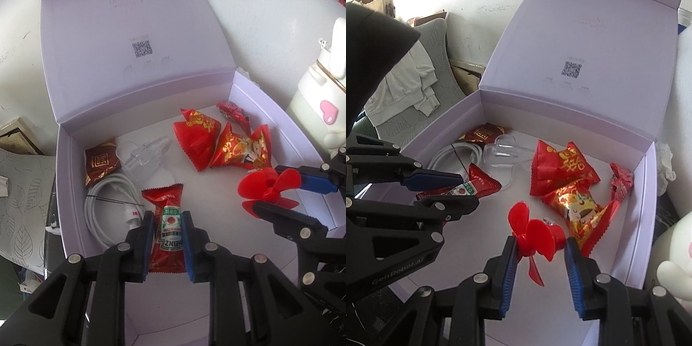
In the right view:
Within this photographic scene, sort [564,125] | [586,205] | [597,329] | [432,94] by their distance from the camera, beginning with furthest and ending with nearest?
[432,94] > [564,125] > [586,205] > [597,329]

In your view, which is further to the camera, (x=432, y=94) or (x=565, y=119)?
(x=432, y=94)

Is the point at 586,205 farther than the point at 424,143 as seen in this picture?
No

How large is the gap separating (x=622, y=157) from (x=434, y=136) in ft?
0.70

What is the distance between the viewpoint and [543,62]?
198 mm

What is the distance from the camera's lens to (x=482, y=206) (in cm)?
18.4

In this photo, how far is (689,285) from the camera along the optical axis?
0.06 meters

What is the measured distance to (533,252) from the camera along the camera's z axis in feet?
0.34

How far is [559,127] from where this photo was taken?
21.6 cm

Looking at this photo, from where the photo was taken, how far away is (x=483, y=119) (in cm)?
26.2

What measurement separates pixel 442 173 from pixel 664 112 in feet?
0.74

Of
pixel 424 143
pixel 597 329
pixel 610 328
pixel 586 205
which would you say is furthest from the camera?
pixel 424 143

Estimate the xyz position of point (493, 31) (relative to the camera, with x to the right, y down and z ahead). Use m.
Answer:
(-0.112, -0.534, 0.569)

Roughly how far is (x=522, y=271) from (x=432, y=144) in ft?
0.53

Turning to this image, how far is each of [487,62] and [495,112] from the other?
606 millimetres

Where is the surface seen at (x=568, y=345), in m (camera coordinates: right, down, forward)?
(0.034, 0.132, 0.097)

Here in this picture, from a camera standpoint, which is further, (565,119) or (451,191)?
(565,119)

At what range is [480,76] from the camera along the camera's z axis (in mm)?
759

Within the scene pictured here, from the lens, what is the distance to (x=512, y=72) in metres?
0.21

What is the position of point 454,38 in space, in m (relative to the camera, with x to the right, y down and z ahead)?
(-0.358, -0.710, 0.777)

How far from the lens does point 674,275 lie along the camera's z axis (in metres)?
0.06

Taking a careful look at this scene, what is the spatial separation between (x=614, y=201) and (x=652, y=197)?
1.28 inches

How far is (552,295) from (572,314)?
0.92 inches
